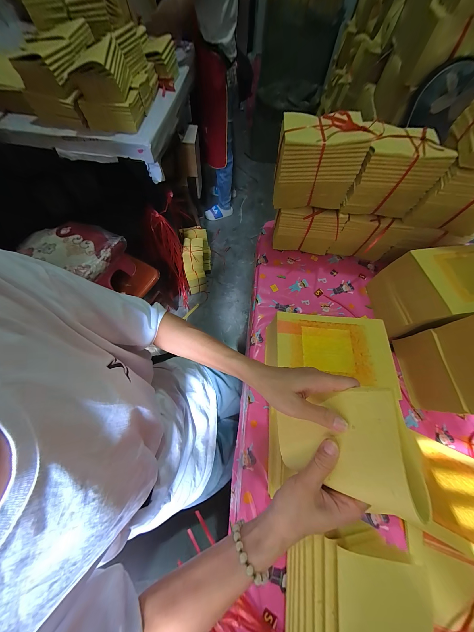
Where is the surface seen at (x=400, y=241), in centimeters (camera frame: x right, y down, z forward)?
(43.5, -19.9, 53.3)

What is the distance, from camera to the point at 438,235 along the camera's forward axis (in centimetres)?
50.7

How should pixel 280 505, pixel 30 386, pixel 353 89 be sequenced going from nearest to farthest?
pixel 30 386 < pixel 280 505 < pixel 353 89

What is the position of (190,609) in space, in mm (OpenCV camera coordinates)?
(-51, 321, 219)

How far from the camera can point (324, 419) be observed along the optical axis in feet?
0.757

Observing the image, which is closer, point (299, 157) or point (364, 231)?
point (299, 157)

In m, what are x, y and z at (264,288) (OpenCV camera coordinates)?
(0.076, -0.077, 0.557)

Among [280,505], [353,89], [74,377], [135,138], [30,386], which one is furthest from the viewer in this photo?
[353,89]

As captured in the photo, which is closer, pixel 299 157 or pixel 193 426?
pixel 299 157

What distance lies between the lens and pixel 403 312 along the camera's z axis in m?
0.464

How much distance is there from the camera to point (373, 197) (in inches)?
17.81

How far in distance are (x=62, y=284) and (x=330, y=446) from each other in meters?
0.350

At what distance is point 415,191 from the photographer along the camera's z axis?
437mm

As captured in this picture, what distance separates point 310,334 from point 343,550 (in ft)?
1.023

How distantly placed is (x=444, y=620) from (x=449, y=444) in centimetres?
26.3

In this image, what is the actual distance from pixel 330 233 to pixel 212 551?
25.39 inches

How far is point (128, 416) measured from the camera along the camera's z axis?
0.816 feet

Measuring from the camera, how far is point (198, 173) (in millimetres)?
1193

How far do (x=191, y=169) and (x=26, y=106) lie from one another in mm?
670

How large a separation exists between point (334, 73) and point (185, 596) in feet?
7.270

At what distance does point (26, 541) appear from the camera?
0.474ft

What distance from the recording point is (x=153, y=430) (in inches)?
13.33

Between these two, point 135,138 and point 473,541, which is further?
point 135,138
